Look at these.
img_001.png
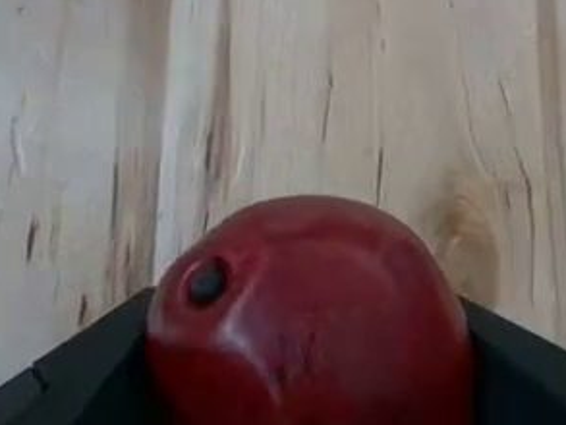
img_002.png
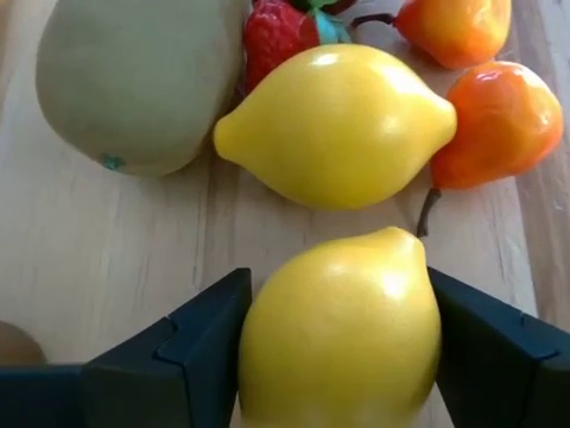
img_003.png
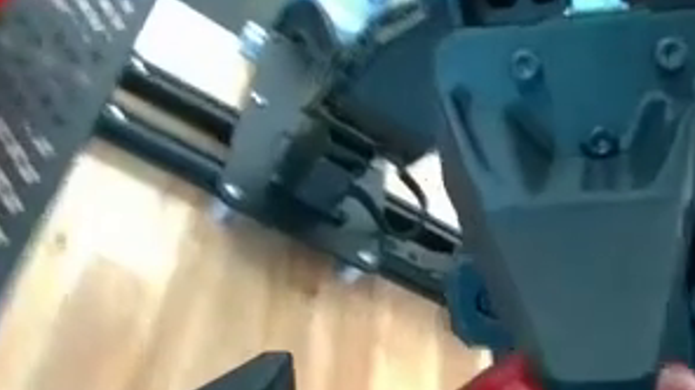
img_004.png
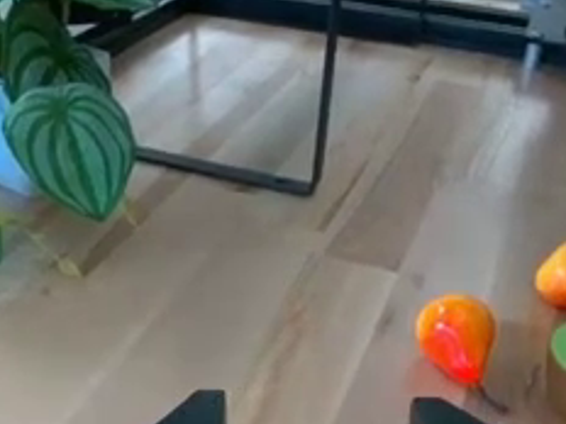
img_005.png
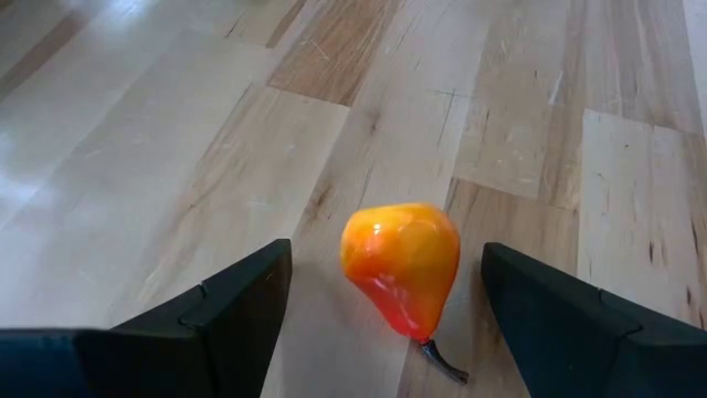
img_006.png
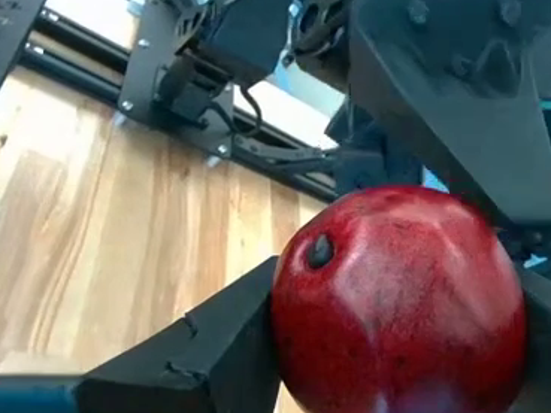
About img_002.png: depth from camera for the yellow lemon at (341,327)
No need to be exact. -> Roughly 7 cm.
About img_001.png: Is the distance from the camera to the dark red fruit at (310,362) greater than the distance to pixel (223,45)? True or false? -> False.
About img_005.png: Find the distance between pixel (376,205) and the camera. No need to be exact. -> It's about 12 cm away.
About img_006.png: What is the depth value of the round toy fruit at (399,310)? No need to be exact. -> That's 8 cm.
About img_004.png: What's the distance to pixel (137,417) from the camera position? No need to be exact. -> About 29 cm from the camera.
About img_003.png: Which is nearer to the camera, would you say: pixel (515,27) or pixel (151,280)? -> Pixel (515,27) is in front.
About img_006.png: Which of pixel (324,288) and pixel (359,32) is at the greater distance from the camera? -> It would be pixel (359,32).
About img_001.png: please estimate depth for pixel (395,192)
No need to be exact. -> Depth: 13 cm.
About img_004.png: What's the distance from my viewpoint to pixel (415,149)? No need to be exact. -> Pixel (415,149) sits about 53 cm away.
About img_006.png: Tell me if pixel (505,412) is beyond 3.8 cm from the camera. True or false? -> True.
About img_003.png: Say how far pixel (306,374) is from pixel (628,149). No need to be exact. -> Best guess: 39 cm.
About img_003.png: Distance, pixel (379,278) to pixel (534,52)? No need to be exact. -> Estimated: 47 cm.
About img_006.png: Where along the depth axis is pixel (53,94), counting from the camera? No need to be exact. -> Roughly 49 cm.
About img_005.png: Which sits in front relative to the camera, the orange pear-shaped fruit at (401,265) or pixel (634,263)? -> It looks like the orange pear-shaped fruit at (401,265) is nearer.
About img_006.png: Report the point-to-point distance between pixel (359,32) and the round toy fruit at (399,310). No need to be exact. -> Just about 8 cm.
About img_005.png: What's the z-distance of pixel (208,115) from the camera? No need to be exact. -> The camera is 14 cm from pixel (208,115).
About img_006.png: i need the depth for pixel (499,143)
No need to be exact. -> About 10 cm from the camera.
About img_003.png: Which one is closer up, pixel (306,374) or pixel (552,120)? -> Looks like pixel (552,120).
